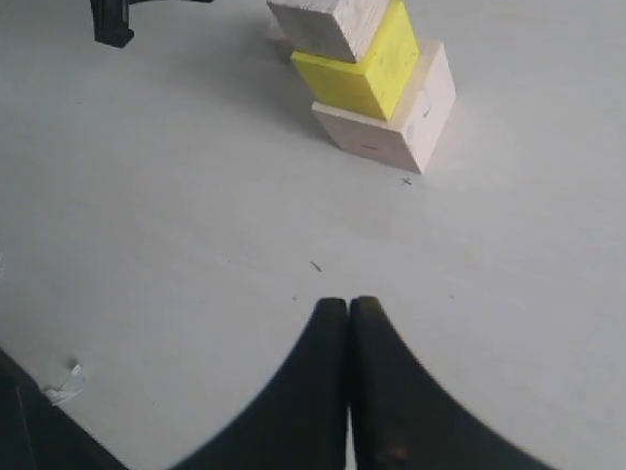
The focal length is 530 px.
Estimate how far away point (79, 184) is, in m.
0.595
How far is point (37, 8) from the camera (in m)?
0.756
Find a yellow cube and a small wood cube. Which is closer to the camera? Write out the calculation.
Yellow cube: pixel (366, 88), depth ≈ 35.5 cm
Small wood cube: pixel (327, 1), depth ≈ 30.4 cm
Compare the depths: 30.4 < 35.5
Closer: small wood cube
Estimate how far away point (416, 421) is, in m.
0.070
